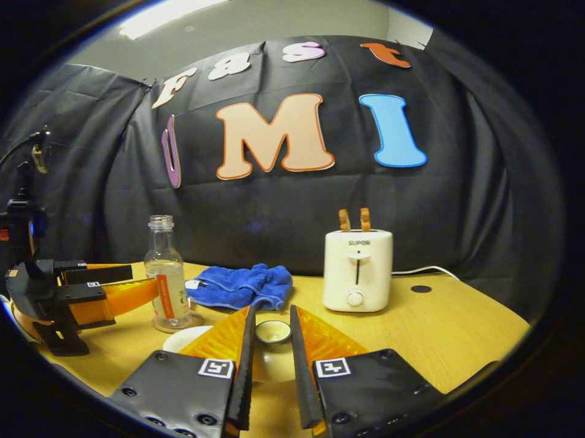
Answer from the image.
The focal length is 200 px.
Which of the point at (x=232, y=210) and the white toaster at (x=356, y=269) is the camera farther from? -> the point at (x=232, y=210)
Point to a blue cloth, then give the depth in m. -> (x=242, y=286), 0.376 meters
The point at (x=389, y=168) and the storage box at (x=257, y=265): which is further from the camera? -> can't see any storage box
